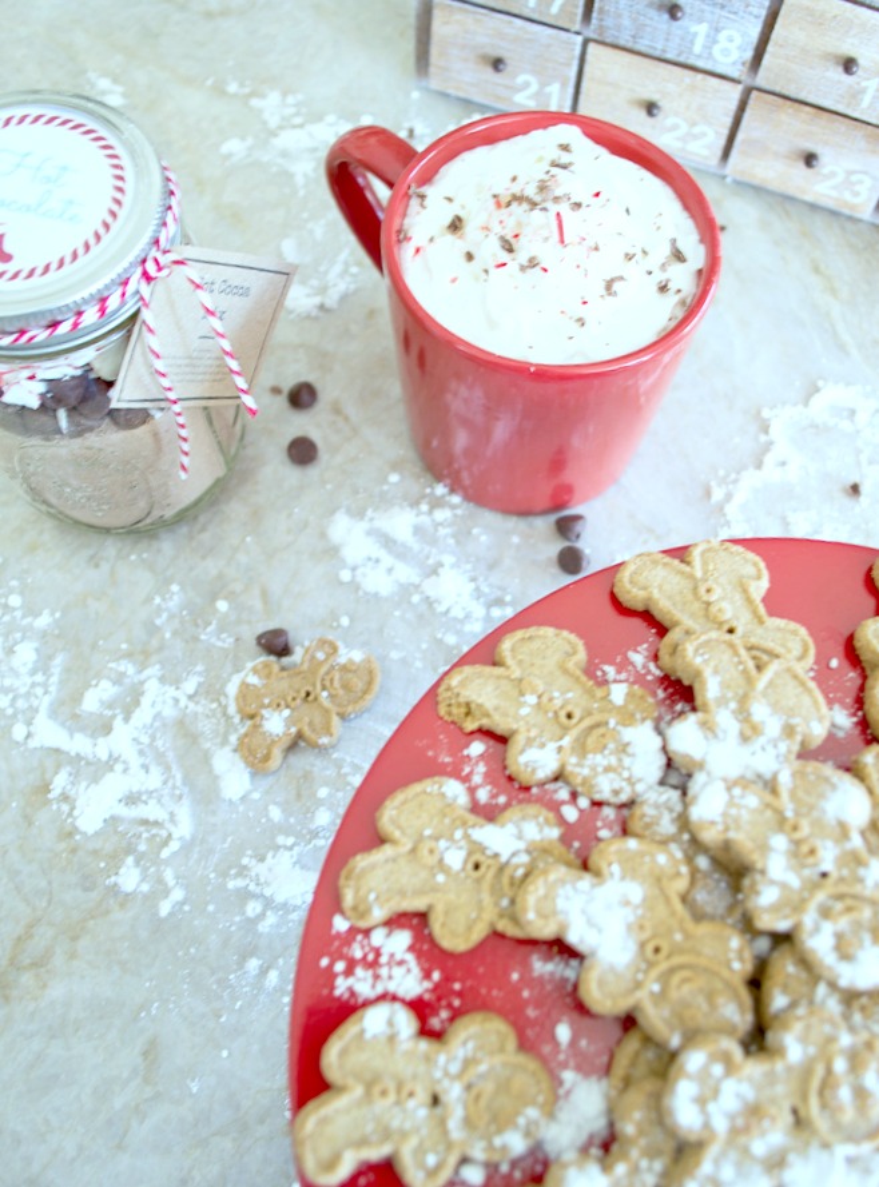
[request] Give me the depth of the red mug @ (490, 391).
[reply] 17.1 inches
[request] I'd like to know which is nearer the camera: the gingerbread man cookie @ (644, 941) or the spot at pixel (166, 556).
[reply] The gingerbread man cookie @ (644, 941)
[request] Report the point-to-point distance between the whipped cream @ (549, 249) and the calendar drawer @ (660, 102).
[reply] 6.0 inches
[request] How far back from the lens is the calendar drawer @ (660, 102)?
[reply] 21.6 inches
[request] Estimate the real-world distance between the red mug @ (490, 391) and the mug handle @ (358, 182).
[reply] 3.2 inches
[request] If you stretched a string from the spot at pixel (102, 54) straight to the gingerbread man cookie @ (644, 941), how long would it be?
[reply] 16.0 inches
